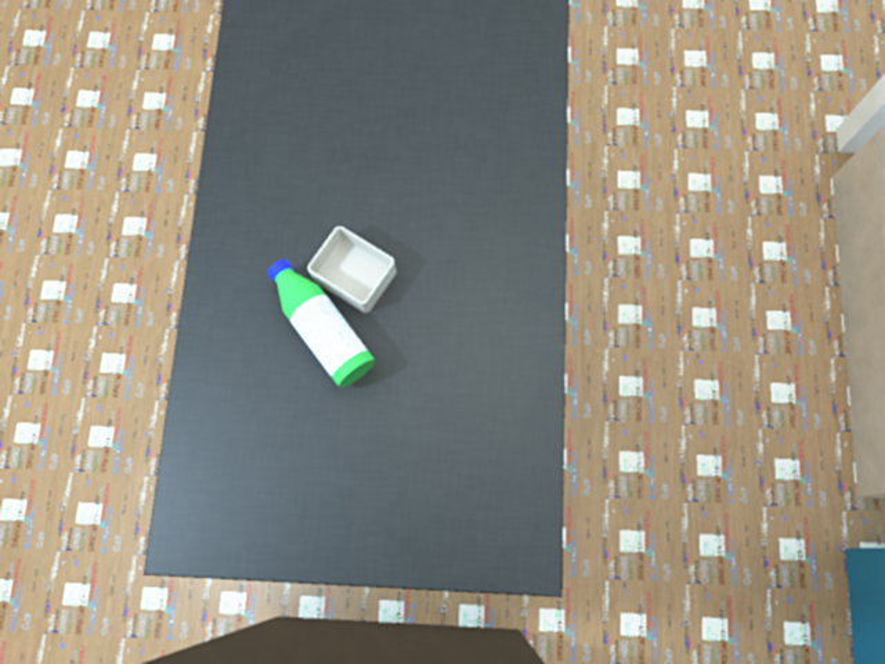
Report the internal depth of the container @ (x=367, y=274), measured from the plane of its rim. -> 3.9 centimetres.
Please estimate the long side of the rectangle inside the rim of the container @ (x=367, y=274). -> 8.8 centimetres.
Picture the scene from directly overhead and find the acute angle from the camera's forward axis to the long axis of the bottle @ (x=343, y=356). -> 33 deg.
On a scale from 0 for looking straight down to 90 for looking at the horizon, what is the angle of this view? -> 15 deg.
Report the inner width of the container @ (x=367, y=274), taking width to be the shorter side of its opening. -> 7.0 centimetres.
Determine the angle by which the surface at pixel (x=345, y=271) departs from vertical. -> 90 deg.
